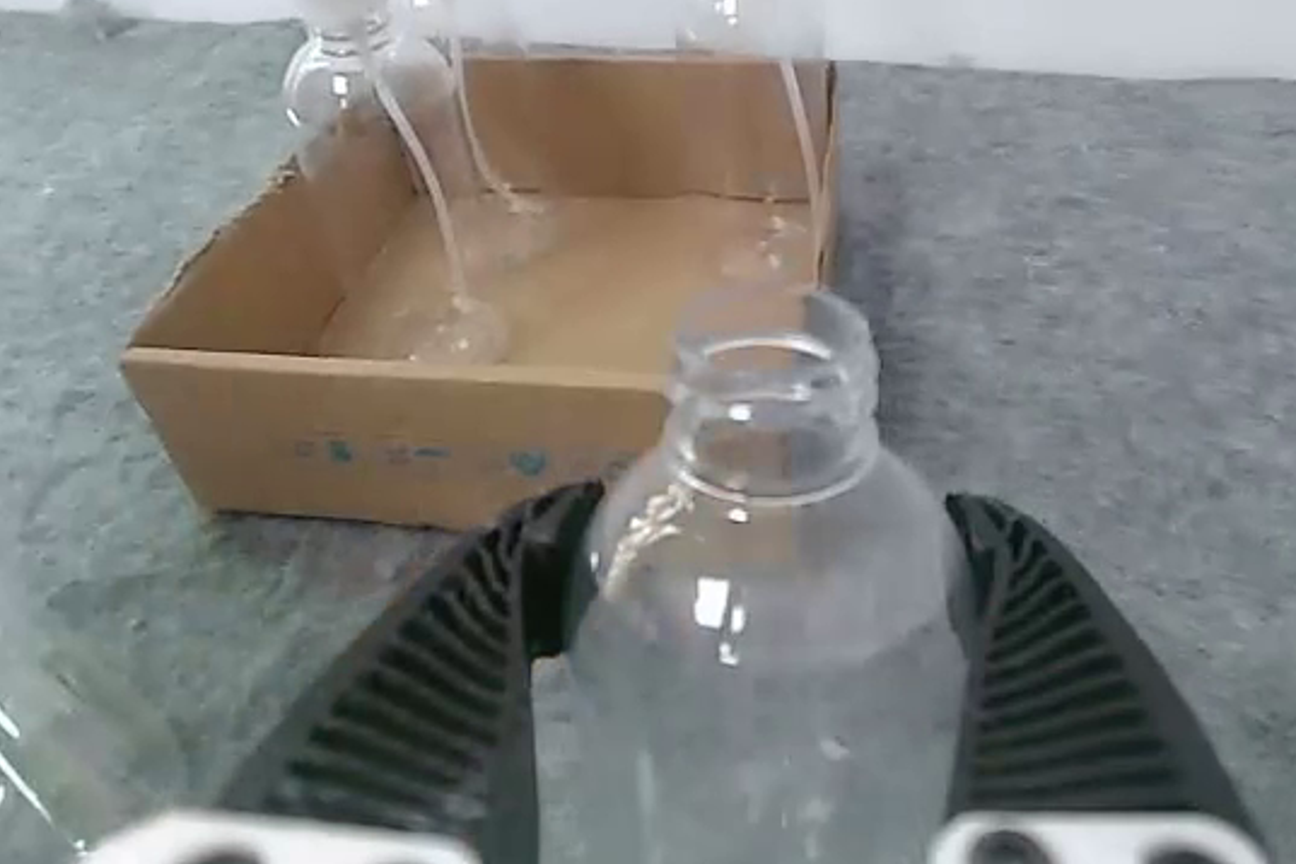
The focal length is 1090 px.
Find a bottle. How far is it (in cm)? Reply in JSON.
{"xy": [766, 652], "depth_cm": 10.9}
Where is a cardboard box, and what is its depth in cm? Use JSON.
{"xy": [652, 148], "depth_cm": 37.2}
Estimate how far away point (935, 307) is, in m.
0.336
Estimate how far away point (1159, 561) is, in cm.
25.8
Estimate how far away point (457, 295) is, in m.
0.331
